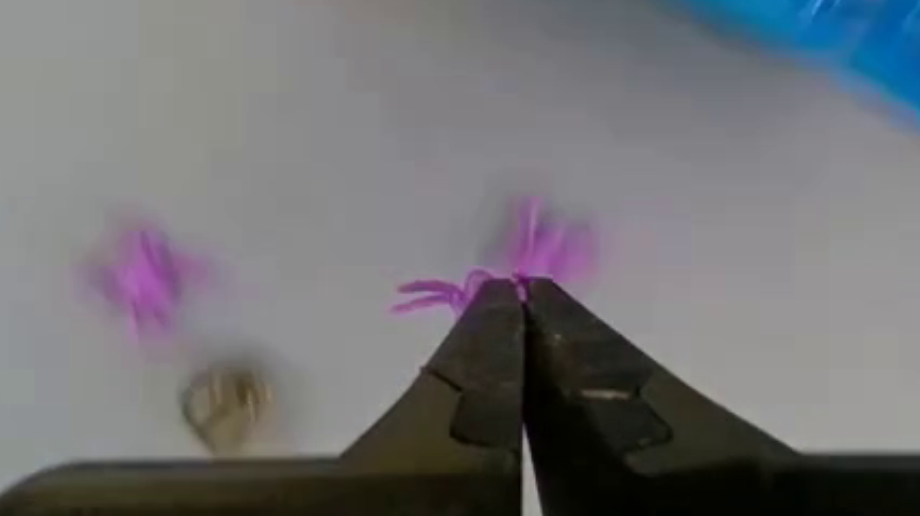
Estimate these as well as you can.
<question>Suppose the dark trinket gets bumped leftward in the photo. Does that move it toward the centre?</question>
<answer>No.</answer>
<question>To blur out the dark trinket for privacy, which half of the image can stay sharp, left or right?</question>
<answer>Right.</answer>
